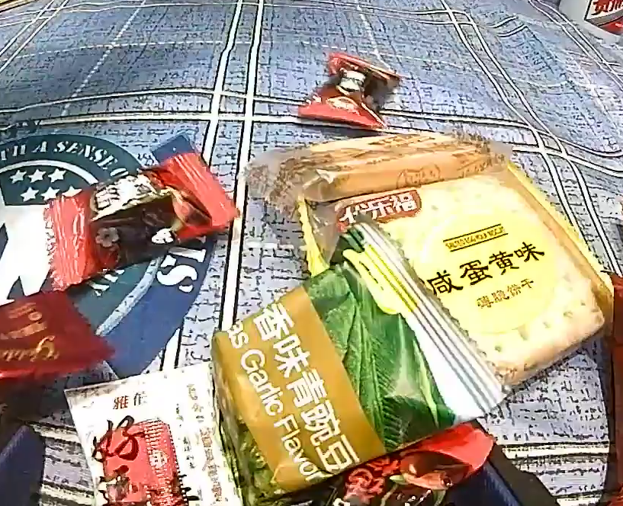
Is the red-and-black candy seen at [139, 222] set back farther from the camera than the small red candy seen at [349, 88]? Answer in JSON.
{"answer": false}

